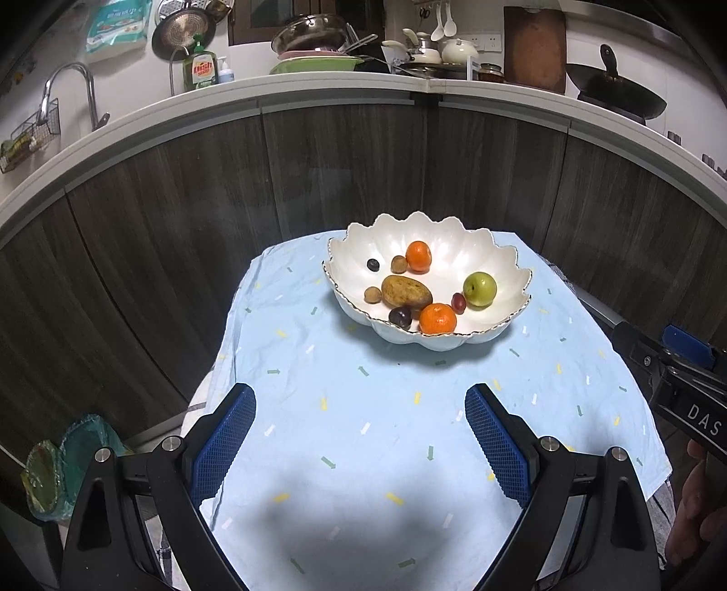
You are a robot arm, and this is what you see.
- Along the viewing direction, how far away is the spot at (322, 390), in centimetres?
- ~28.5 centimetres
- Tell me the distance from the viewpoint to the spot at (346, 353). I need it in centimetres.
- ~32.4 centimetres
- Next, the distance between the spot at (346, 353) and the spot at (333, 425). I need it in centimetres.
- ~9.3 centimetres
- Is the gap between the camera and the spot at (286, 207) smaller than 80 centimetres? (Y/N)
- Y
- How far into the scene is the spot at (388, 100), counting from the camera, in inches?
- ~20.5 inches
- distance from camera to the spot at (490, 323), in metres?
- ~0.326 metres
